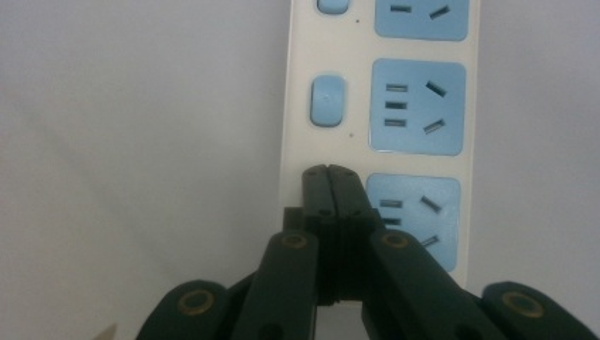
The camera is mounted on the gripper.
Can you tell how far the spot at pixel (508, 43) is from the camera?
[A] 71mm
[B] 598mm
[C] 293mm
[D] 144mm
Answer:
[D] 144mm
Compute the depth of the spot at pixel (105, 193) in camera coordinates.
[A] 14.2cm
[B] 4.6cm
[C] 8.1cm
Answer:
[A] 14.2cm
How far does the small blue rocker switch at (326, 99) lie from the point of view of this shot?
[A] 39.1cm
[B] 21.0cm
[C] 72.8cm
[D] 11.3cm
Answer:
[D] 11.3cm
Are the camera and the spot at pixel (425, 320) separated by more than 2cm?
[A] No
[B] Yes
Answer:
[B] Yes
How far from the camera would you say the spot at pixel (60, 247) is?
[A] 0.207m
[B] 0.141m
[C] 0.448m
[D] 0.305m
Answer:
[B] 0.141m
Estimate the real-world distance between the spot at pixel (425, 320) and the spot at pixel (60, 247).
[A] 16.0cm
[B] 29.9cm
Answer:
[A] 16.0cm
